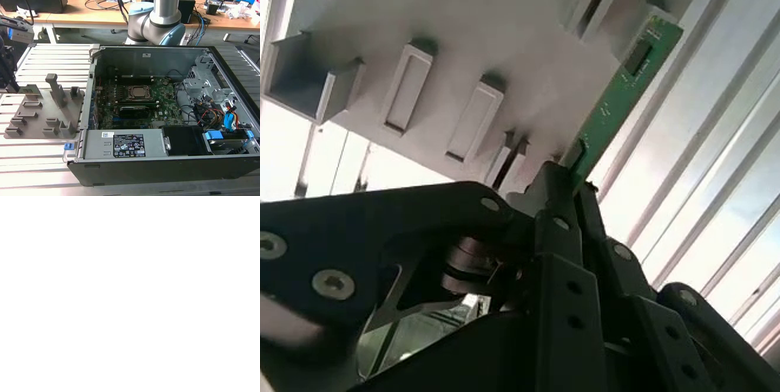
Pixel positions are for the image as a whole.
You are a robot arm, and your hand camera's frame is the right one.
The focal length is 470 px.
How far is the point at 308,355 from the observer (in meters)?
0.070

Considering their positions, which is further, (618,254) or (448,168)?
(448,168)

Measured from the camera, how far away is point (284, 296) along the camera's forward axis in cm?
6.8

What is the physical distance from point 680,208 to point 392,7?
23.3 cm

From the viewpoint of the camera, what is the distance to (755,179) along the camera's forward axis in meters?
0.324

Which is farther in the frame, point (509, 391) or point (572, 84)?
point (572, 84)

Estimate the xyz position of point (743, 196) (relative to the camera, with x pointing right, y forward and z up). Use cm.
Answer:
(16.1, 33.0, 0.0)

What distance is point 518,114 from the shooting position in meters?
0.306

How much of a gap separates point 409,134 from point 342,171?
65 mm

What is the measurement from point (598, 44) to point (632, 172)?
0.092m

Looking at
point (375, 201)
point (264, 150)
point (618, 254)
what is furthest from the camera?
point (264, 150)

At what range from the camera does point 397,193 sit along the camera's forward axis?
0.104 metres

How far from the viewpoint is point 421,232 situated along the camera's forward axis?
0.319 ft

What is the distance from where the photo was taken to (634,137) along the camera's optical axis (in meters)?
0.316

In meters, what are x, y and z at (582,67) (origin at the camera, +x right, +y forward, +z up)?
(0.039, 0.291, 0.078)

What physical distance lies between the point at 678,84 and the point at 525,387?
268mm

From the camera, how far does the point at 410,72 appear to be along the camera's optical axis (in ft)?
0.957
